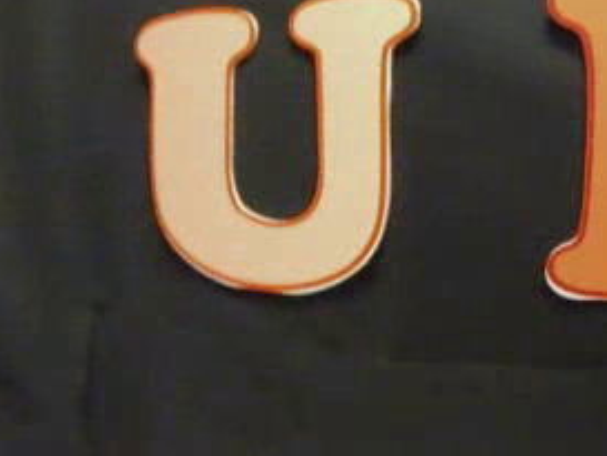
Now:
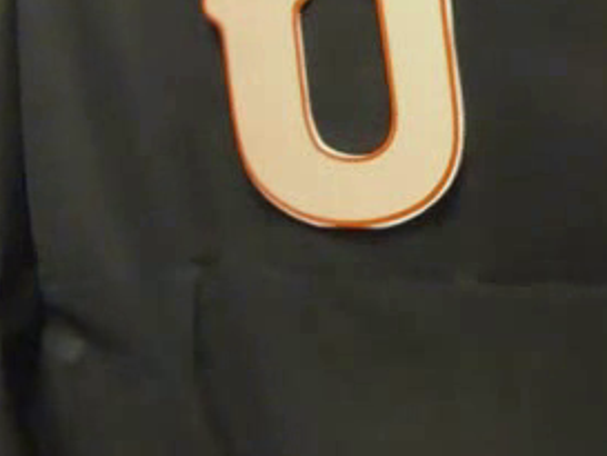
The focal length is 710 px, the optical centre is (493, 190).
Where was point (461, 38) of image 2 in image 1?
[397, 115]
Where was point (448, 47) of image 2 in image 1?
[382, 122]
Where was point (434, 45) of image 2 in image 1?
[369, 119]
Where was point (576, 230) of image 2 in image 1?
[489, 312]
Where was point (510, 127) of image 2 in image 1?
[435, 208]
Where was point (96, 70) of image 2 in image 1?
[17, 96]
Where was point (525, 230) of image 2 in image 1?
[437, 308]
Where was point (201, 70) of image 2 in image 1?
[124, 112]
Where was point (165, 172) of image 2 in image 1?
[73, 212]
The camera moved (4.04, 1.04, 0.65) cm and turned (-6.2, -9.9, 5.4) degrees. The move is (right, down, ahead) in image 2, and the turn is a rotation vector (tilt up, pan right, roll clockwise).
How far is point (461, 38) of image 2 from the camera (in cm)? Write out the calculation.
In image 1: (397, 115)
Lens distortion: too large to triangulate
Depth ≈ 64.0 cm
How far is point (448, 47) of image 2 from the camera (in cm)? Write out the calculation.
In image 1: (382, 122)
Lens distortion: too large to triangulate
Depth ≈ 64.5 cm
